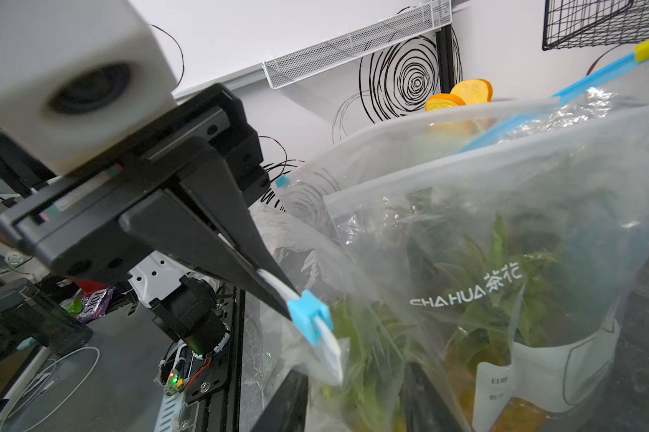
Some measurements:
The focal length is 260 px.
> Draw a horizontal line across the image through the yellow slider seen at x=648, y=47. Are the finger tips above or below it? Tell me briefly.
The finger tips appear below the yellow slider seen at x=648, y=47 in the image.
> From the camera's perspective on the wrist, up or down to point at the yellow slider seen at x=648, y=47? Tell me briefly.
Up, in the camera frame.
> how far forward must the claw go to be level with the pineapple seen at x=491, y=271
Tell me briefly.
2.6 inches along the approach axis.
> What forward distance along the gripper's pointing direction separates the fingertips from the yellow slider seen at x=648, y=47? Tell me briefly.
6.2 inches from the fingertips.
